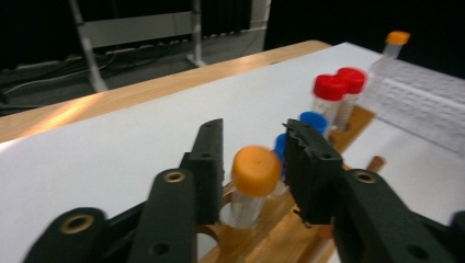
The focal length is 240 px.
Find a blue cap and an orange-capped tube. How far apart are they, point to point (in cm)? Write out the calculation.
Blue cap: pixel (320, 123), depth ≈ 13.4 cm
Orange-capped tube: pixel (256, 172), depth ≈ 9.7 cm
Offset in the image plane ≈ 4.6 cm
Depth offset = 13.4 − 9.7 = 3.7 cm
Distance = √(offset in the image plane² + depth offset²) = √(4.6² + 3.7²) = 5.9 cm
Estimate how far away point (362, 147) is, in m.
0.311
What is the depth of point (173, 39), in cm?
222.3
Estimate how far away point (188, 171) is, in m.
0.071
